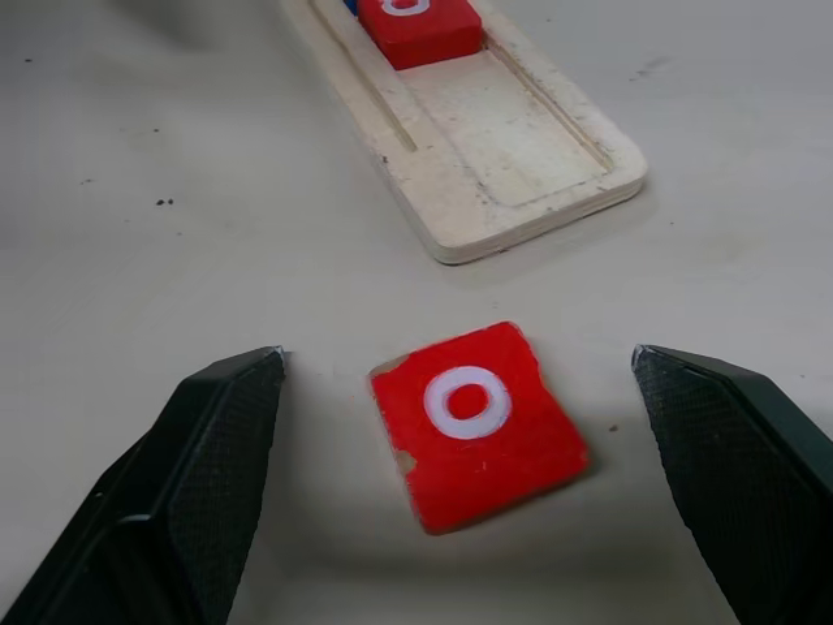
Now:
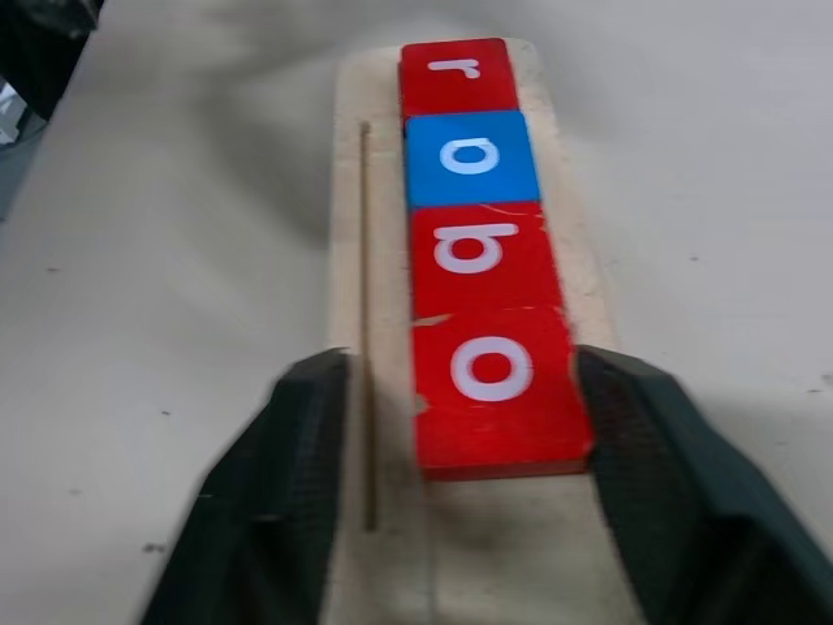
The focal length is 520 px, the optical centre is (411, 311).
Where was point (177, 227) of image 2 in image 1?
[138, 21]
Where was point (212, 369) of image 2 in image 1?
[186, 95]
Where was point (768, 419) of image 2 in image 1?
[598, 90]
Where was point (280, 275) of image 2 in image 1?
[234, 42]
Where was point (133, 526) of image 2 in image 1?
[134, 184]
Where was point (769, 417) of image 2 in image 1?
[599, 89]
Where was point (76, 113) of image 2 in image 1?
out of view
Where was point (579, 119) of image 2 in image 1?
out of view
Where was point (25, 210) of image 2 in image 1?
out of view
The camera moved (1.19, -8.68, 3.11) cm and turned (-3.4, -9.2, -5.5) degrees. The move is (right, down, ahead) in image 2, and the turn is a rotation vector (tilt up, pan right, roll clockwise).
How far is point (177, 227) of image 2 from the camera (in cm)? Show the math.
Match in image 1: (138, 21)
Lens distortion: small
Corrected for the turn = (138, 21) rotated by (3.4, 9.2, 5.5) degrees = (258, -21)
Parallax in y = -21 - 227 = -248 px
Pixels from centre = -21 - 311 = -332 px
Depth = (focal length * move down - pixels from centre * move ahead) / parallax = (520 * (-8.68) - (-332) * 3.11) / (-248) = (-4513.6 - (-1032.52)) / (-248) = -3481.08 / (-248) = 14.0 cm
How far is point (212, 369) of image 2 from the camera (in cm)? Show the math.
Match in image 1: (186, 95)
Lens distortion: small
Corrected for the turn = (186, 95) rotated by (3.4, 9.2, 5.5) degrees = (297, 54)
Parallax in y = 54 - 369 = -315 px
Pixels from centre = 54 - 311 = -257 px
Depth = (focal length * move down - pixels from centre * move ahead) / parallax = (520 * (-8.68) - (-257) * 3.11) / (-315) = (-4513.6 - (-799.27)) / (-315) = -3714.33 / (-315) = 11.8 cm
